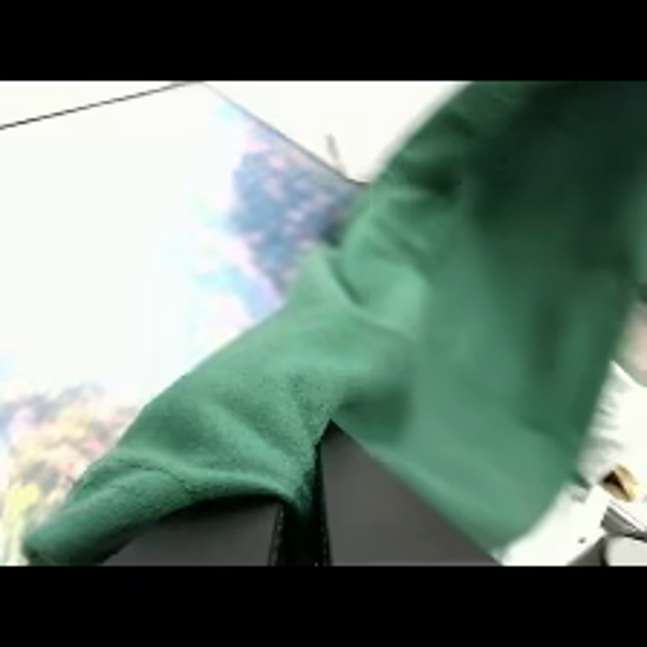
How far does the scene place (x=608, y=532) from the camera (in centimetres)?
88.0

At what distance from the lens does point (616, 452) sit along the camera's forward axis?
934 mm

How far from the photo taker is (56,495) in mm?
672

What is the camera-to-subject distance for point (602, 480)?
94.1 centimetres

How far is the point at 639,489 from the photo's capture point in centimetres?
94.9

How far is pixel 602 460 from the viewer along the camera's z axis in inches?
36.55

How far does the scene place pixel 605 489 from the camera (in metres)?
0.935

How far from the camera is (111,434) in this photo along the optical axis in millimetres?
740

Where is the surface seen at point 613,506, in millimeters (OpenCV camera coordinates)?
(411, 227, 914)

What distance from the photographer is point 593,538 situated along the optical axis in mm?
865

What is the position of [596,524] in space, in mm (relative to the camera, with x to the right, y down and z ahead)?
(375, 242, 883)
